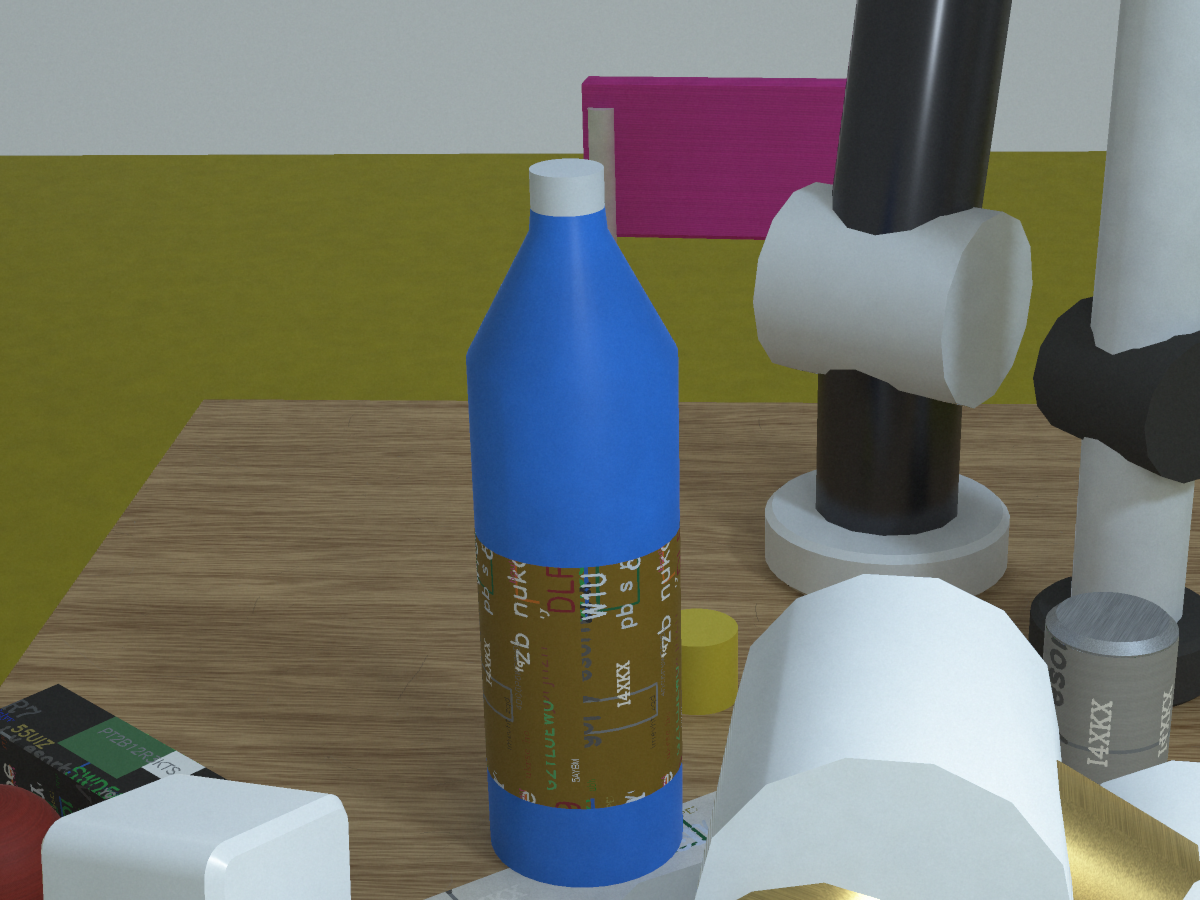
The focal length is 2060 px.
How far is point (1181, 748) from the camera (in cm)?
99.8
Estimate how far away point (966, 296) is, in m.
1.079
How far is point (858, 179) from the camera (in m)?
1.097
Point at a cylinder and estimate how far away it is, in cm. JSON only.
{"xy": [708, 661], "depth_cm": 102.8}
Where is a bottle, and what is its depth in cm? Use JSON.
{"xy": [578, 549], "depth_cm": 83.9}
